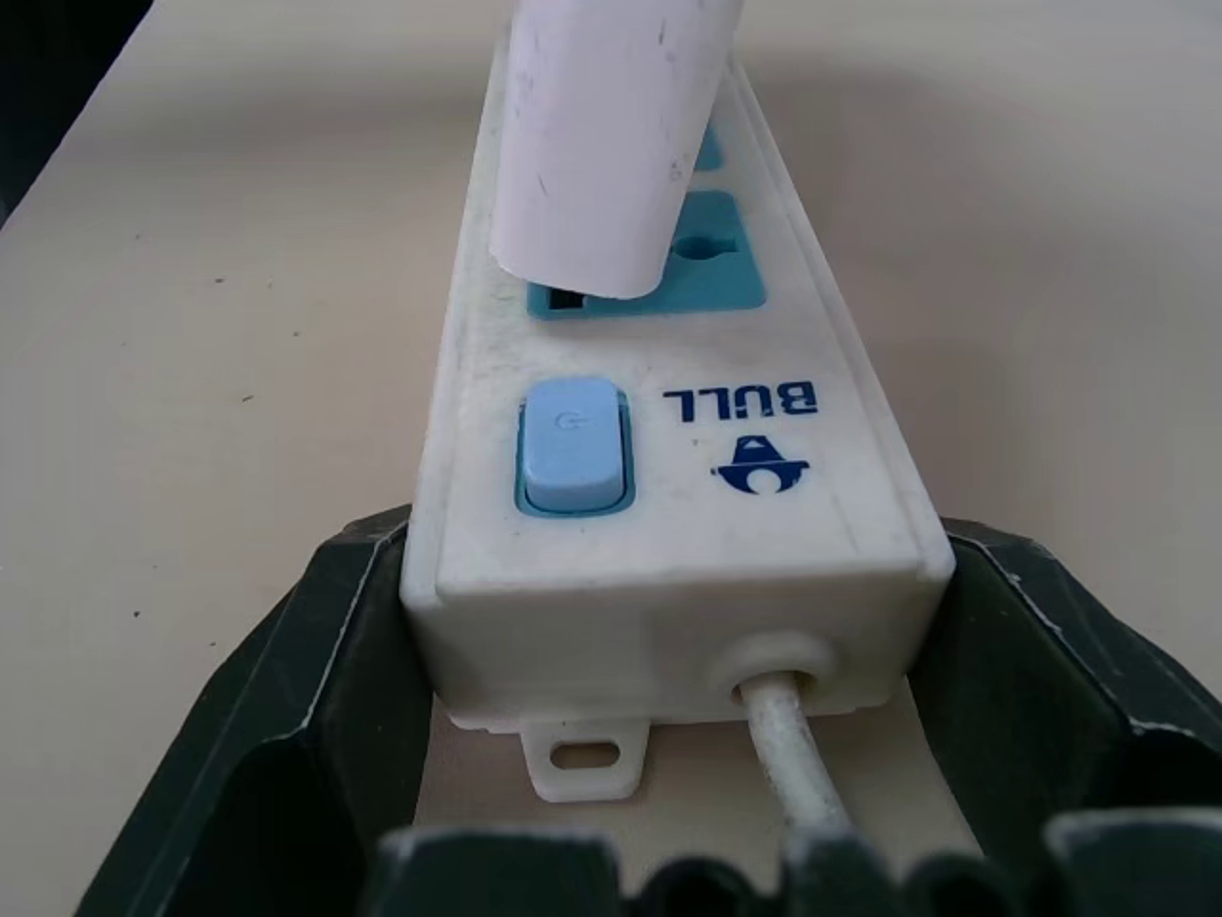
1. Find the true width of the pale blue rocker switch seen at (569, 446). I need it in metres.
0.01 metres wide.
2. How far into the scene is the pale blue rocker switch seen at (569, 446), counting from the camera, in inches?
3 inches or so.
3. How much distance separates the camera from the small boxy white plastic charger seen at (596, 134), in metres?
The camera is 0.08 metres from the small boxy white plastic charger seen at (596, 134).
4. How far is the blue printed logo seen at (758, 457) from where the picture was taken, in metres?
About 0.08 metres from the camera.
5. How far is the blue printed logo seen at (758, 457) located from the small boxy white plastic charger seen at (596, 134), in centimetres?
~4 centimetres
